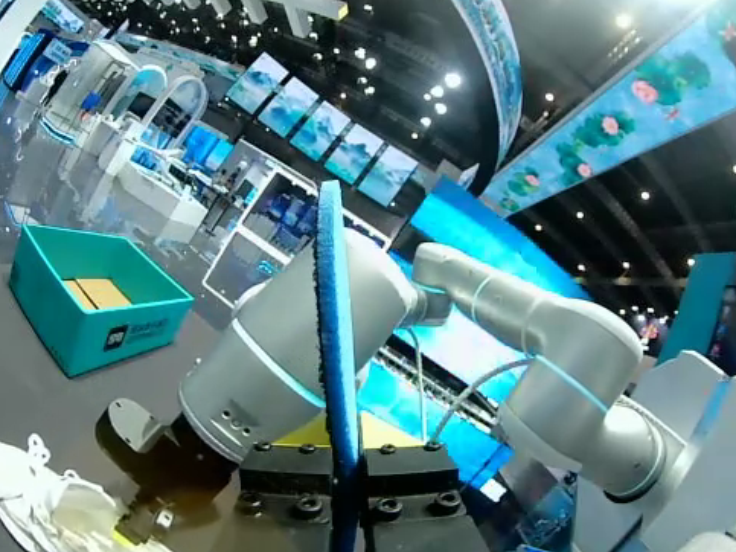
Is the point at (412, 151) nearer to the camera than the point at (582, 206), or the other way round? Answer: The point at (582, 206)
Which lies at a shorter distance from the camera: the point at (169, 157) or the point at (483, 174)? Answer: The point at (169, 157)
What's the distance from my viewpoint to the point at (215, 467)? Answer: About 19 cm
How much is the distance from the point at (412, 151) to the point at (605, 218)? Answer: About 421 cm
How far into the scene is the point at (537, 156), counting from the camera? Answer: About 439 cm
camera to the point at (605, 218) distance pls Answer: About 460 cm
